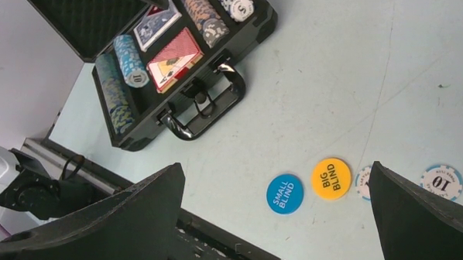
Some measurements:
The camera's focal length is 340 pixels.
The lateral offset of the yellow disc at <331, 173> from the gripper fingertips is 2.6 inches to the right.
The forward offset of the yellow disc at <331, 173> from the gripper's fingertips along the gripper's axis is 5.3 inches.
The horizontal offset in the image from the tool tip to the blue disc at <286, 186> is 0.5 inches to the right.
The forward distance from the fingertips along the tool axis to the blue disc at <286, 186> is 5.3 inches.
